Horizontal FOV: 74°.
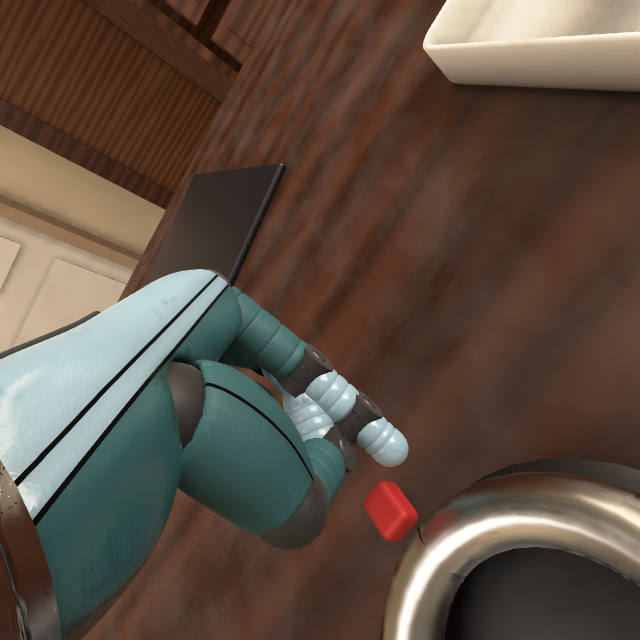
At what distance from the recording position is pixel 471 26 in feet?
0.75

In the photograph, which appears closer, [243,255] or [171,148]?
[243,255]

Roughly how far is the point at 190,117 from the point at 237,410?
91.94 inches

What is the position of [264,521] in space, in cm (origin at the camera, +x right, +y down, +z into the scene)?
(-1.1, 4.2, 8.7)

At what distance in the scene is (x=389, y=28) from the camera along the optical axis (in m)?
0.31

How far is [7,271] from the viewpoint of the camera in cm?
202.9

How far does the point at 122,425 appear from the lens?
63mm

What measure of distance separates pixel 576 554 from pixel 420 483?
2.89 inches

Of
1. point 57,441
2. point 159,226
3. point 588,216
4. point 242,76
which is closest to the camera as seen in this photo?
point 57,441

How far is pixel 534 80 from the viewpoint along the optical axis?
18.5 centimetres

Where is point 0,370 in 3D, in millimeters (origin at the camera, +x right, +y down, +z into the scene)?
(-47, 7, 63)

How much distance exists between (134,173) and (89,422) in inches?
91.81

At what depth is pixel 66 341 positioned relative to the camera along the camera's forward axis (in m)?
0.07

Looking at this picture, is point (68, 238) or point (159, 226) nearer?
point (159, 226)

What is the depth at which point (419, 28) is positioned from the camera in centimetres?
28.3

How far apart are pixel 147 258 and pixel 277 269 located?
1.213 ft

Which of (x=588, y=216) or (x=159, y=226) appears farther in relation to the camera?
(x=159, y=226)

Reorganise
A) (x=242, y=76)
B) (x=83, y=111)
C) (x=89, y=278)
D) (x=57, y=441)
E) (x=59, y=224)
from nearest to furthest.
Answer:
1. (x=57, y=441)
2. (x=242, y=76)
3. (x=83, y=111)
4. (x=59, y=224)
5. (x=89, y=278)

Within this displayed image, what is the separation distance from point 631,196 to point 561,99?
0.06 meters

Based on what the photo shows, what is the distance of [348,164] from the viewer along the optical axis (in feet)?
0.96

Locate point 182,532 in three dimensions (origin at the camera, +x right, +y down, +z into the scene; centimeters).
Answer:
(-9.5, 14.6, 29.1)

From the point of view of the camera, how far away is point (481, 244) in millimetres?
187

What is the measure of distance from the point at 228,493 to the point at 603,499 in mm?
82
